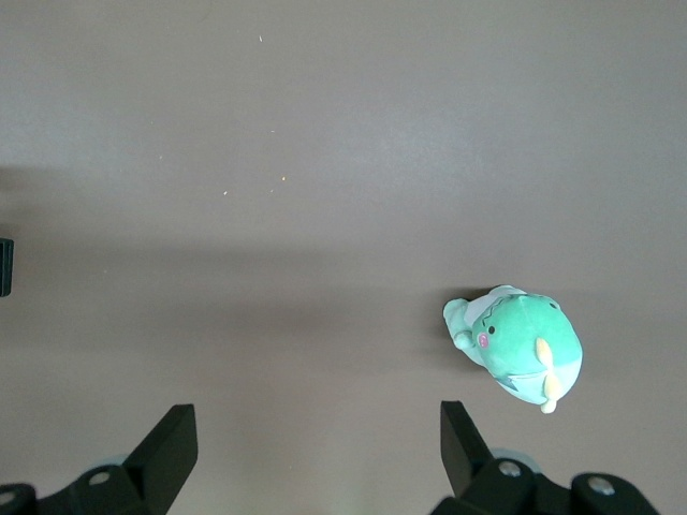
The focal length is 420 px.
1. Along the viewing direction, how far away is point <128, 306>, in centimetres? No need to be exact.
59 centimetres.
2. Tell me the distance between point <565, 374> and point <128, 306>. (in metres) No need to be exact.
0.56 metres.
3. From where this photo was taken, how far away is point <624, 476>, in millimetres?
614 millimetres.
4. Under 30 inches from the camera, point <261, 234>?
Yep.
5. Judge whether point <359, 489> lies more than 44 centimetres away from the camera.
Yep.
